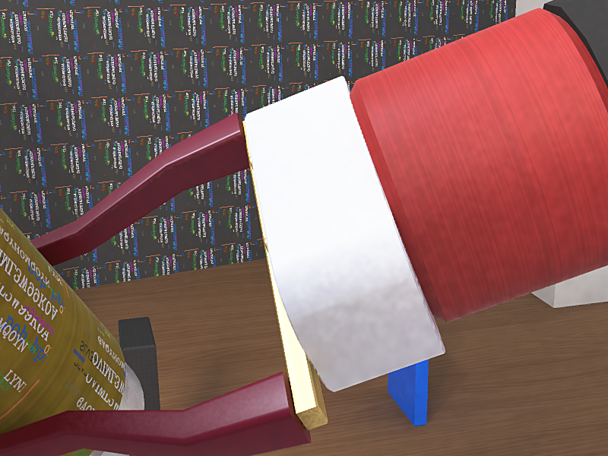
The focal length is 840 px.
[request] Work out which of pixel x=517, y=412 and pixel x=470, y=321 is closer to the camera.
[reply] pixel x=517, y=412
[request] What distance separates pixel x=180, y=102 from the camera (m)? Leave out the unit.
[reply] 3.35
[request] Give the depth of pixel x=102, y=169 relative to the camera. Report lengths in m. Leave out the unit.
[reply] 3.28
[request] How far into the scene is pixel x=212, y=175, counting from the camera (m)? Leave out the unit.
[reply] 0.28
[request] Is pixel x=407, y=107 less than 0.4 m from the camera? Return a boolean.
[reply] True
